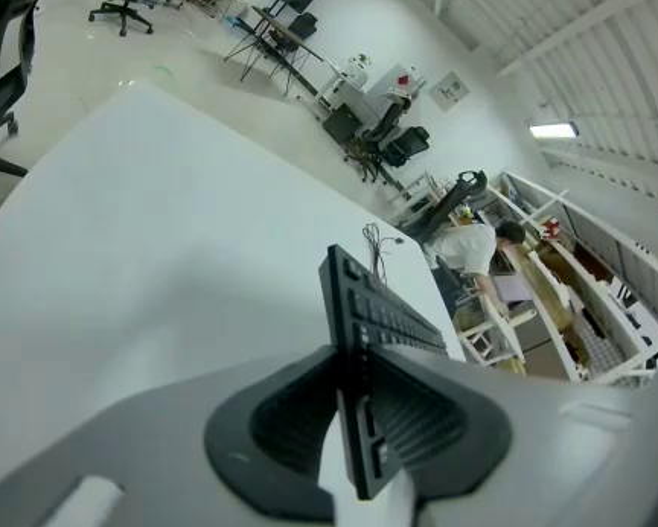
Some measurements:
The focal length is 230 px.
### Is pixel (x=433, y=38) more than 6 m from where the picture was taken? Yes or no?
No.

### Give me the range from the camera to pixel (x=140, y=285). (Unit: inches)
Around 6.7 in.

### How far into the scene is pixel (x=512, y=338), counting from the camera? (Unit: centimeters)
Approximately 121.6 cm.

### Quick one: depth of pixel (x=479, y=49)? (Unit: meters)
The depth is 2.305 m.

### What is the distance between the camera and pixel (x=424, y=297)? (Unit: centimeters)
I'd estimate 53.7 cm.

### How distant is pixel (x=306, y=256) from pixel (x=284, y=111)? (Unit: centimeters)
roughly 270.6 cm

